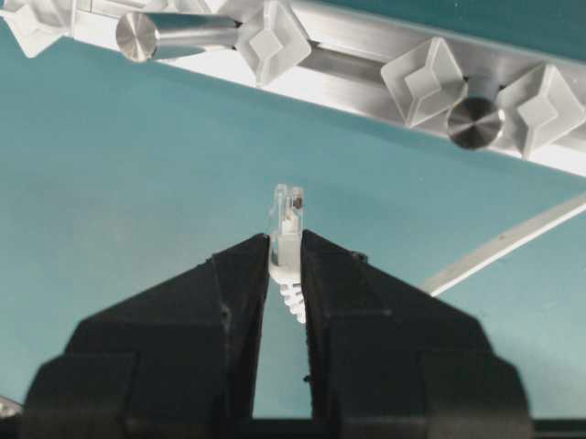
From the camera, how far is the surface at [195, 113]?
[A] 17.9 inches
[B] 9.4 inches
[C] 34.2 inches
[B]
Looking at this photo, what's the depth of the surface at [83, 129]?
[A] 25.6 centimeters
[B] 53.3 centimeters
[A]
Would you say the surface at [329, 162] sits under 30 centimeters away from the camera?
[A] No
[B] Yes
[B]
